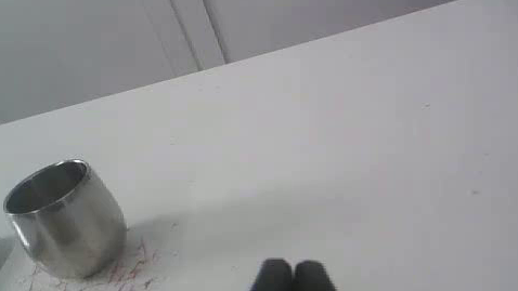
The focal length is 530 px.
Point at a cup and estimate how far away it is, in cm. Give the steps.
Location: (65, 217)
Edge pixels: (34, 172), (100, 270)
Size in pixels = sqrt((100 - 34)**2 + (270 - 172)**2) = 118 px
Actual size ~ 9.6 cm
Distance from the camera = focal length * actual size / size in pixels = 530 * 9.6 / 118 = 43.1 cm
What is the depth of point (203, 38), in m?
1.124
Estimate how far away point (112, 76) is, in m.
1.151
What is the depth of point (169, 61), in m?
1.143
